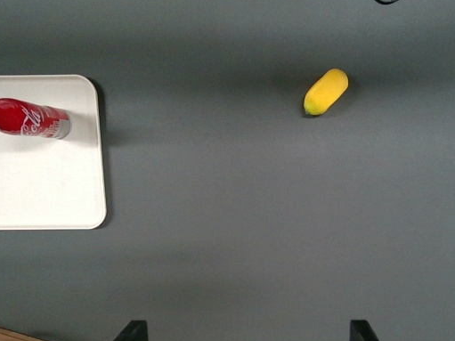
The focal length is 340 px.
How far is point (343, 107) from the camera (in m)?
0.59
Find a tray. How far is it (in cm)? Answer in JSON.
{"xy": [37, 182], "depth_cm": 61.0}
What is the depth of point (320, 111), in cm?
56.2
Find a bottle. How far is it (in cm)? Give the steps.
Position in the image: (14, 117)
Opposite edges: (20, 135), (26, 102)
Apparent size = sqrt((26 - 20)**2 + (135 - 102)**2) = 34 px
Physical size ~ 4.9 cm
Depth = focal length * physical size / apparent size = 340 * 4.9 / 34 = 49.0 cm
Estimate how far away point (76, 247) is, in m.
0.63
